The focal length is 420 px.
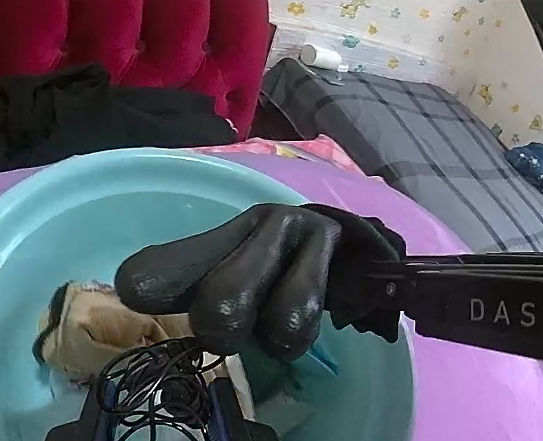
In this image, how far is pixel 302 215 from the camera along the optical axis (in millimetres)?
162

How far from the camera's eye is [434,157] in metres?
1.30

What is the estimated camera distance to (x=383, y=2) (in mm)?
1420

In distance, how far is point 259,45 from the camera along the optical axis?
106.6cm

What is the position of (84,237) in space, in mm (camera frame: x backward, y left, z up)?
(-258, 124, -10)

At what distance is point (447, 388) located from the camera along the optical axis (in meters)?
0.35

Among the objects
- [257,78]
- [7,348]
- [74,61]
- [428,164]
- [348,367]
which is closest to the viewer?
[7,348]

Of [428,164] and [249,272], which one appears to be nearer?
[249,272]

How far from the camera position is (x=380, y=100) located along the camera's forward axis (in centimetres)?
137.0

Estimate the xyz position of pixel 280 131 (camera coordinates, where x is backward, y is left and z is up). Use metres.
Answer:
(-1.330, -0.039, 0.285)

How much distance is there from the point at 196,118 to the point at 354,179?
45.9 centimetres

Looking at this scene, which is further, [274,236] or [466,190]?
[466,190]

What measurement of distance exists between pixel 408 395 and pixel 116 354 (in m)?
0.17

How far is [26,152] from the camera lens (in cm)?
62.8

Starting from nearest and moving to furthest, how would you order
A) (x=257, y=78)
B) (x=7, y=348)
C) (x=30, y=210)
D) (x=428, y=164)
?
(x=7, y=348) < (x=30, y=210) < (x=257, y=78) < (x=428, y=164)

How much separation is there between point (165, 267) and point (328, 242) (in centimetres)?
6.3

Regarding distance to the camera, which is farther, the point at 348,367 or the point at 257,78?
the point at 257,78

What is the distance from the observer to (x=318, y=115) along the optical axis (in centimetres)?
120.2

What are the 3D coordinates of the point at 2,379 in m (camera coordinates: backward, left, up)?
(-0.175, 0.140, -0.083)

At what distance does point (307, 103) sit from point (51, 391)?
1142 millimetres

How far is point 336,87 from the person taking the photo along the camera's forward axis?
1.28 metres

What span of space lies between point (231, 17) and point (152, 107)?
34.0 centimetres

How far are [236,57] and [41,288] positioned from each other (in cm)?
94.1
